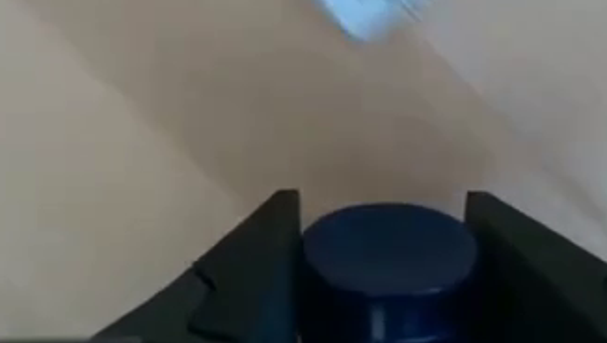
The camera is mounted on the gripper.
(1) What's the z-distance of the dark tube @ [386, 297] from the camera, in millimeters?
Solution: About 81 millimeters from the camera.
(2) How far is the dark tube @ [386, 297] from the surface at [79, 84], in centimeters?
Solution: Roughly 7.3 centimeters.
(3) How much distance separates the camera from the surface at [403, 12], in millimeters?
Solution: Estimated at 113 millimeters.
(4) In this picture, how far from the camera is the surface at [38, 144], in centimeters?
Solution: 12.0 centimeters or so.
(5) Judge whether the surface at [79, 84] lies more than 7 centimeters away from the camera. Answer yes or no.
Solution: Yes.
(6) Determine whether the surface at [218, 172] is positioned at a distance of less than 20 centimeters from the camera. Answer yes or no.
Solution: Yes.
